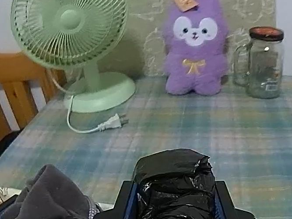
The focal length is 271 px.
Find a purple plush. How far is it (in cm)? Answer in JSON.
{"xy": [196, 46], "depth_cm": 52.9}
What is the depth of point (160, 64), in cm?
66.7
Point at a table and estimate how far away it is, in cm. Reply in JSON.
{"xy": [263, 136], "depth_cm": 44.4}
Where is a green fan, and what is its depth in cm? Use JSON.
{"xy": [75, 39], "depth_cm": 43.1}
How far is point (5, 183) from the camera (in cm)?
38.4
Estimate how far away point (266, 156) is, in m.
0.400
